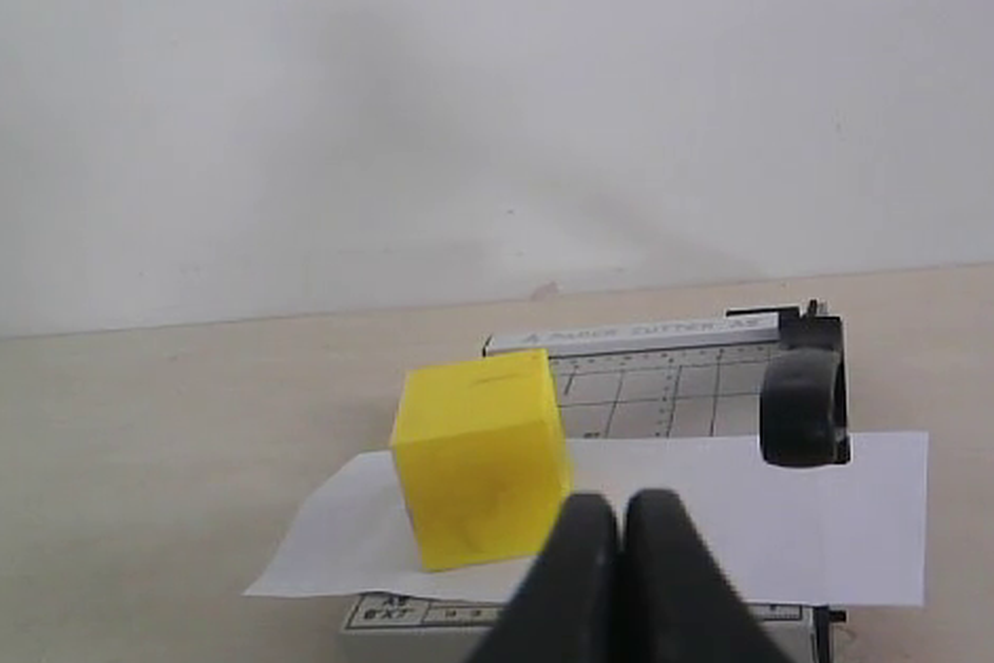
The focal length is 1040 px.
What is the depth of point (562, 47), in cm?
64.9
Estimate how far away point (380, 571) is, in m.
0.42
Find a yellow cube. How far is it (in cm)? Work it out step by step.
Pixel: (475, 442)
Opposite edges: (464, 363), (498, 558)
Size in pixels = √((498 - 464)² + (558 - 363)²) = 198 px
Physical size ≈ 8.1 cm
Depth = focal length · physical size / size in pixels = 1040 · 8.1 / 198 = 42.5 cm
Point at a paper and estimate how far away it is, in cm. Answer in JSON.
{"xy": [813, 537], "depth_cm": 39.1}
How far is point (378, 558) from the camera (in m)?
0.43
